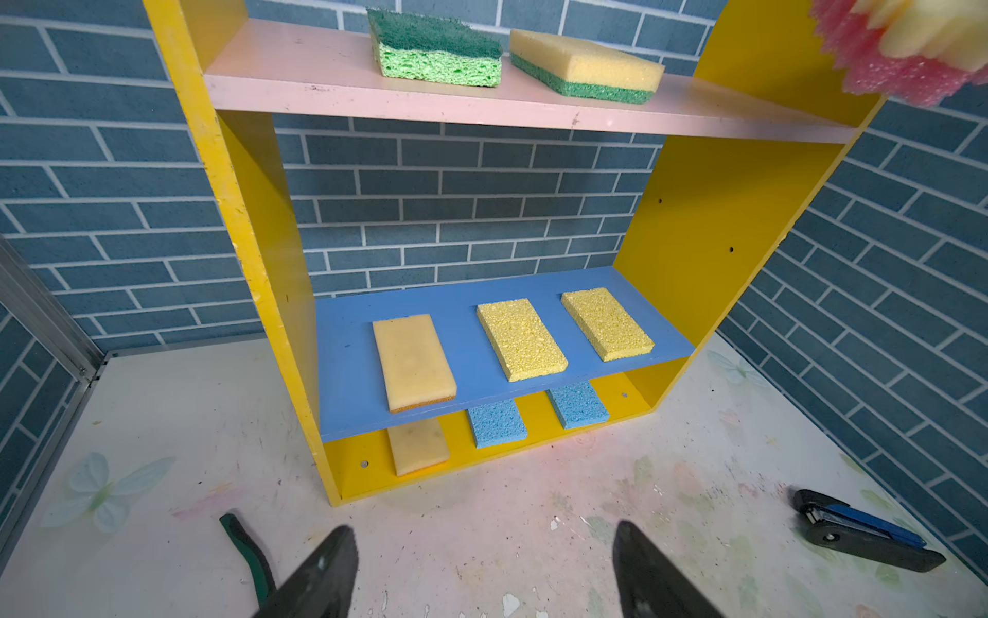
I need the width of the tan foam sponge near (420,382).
Around 6.8 cm across.
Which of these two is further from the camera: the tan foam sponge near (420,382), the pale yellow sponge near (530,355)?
The pale yellow sponge, I'd say.
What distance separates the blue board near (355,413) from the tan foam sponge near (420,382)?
Roughly 7.0 cm.
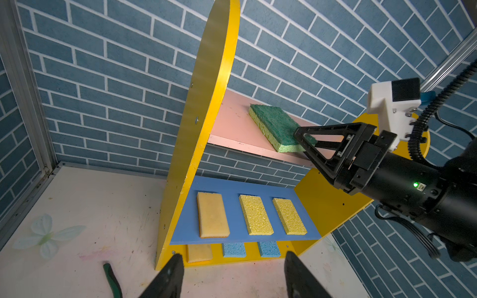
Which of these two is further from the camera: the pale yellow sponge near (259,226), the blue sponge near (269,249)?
The blue sponge, I'd say.
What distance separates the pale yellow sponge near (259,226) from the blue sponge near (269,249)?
Roughly 18.0 cm.
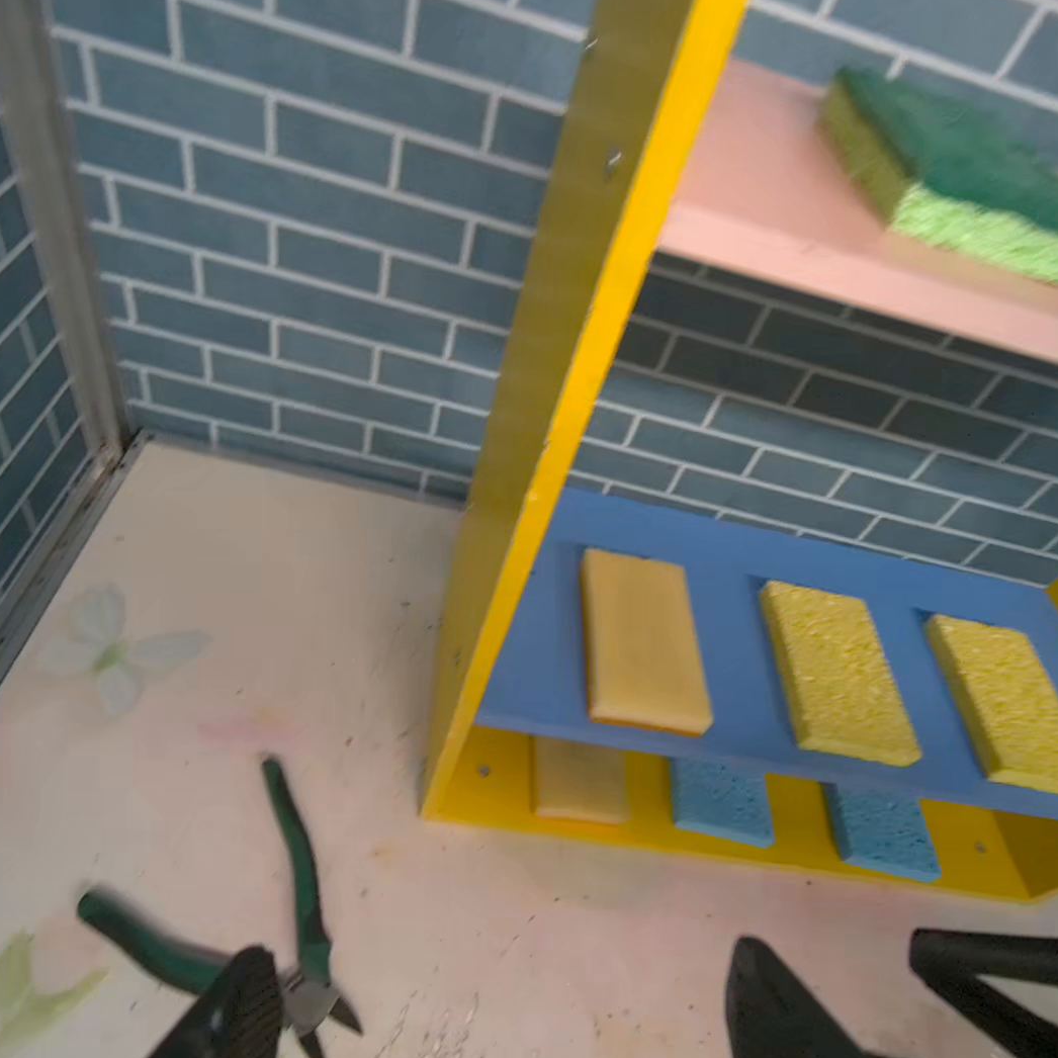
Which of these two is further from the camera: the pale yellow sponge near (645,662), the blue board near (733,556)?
The blue board, I'd say.
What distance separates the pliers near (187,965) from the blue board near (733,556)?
Roughly 44.2 cm.
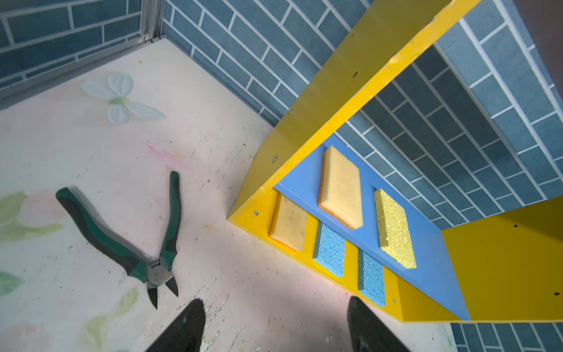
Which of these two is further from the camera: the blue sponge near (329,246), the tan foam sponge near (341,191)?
The blue sponge, I'd say.
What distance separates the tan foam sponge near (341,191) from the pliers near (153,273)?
Roughly 27.0 cm.
